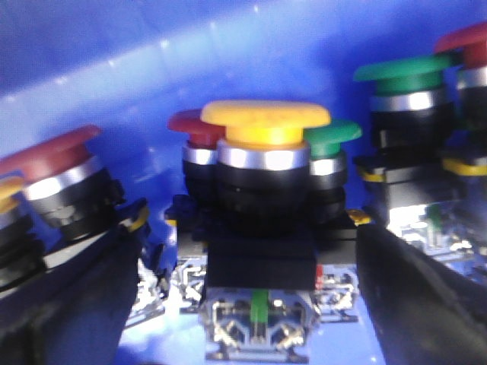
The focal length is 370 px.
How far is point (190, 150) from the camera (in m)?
0.13
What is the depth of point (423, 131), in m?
0.13
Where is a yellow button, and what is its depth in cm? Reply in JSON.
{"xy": [257, 125], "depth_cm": 10.2}
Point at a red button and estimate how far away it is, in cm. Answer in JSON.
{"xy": [48, 159], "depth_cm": 12.9}
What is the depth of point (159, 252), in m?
0.16
